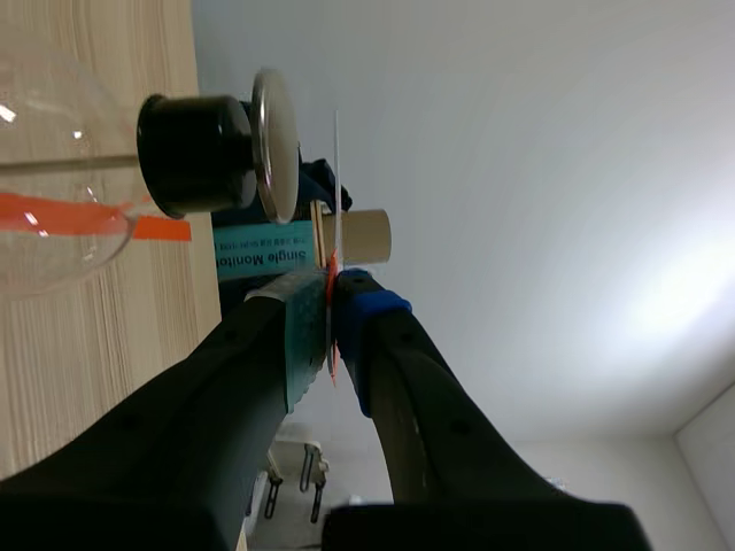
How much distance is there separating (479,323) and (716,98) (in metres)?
0.87

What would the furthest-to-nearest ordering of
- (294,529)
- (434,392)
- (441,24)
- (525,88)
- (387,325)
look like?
(294,529)
(525,88)
(441,24)
(387,325)
(434,392)

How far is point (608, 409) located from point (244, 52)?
2078 millimetres

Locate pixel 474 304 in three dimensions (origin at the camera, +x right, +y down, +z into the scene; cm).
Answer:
(31.7, 10.1, 142.2)

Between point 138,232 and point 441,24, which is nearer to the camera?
point 138,232

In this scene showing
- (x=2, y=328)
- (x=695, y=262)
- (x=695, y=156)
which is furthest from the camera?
(x=695, y=262)

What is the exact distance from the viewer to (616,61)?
2.810 feet

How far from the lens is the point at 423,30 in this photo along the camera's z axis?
31.80 inches

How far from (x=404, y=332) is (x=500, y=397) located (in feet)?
6.53

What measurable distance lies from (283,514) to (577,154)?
7.125 ft

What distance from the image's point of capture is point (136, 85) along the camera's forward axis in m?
0.36

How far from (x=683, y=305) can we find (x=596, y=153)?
77.6cm

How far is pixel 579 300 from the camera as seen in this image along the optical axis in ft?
4.66

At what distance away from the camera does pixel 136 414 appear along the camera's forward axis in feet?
0.21

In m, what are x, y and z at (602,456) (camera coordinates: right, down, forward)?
(1.192, 0.961, 2.324)

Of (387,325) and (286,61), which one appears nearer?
(387,325)

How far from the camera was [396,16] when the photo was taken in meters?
0.79

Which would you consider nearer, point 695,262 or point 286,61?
point 286,61

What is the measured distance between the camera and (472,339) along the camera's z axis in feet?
5.16

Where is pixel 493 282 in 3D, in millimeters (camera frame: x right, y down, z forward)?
(354, 30, 1343)

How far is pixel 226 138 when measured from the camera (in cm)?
13.1

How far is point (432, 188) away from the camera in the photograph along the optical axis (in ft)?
3.52

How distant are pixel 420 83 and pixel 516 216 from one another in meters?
0.44
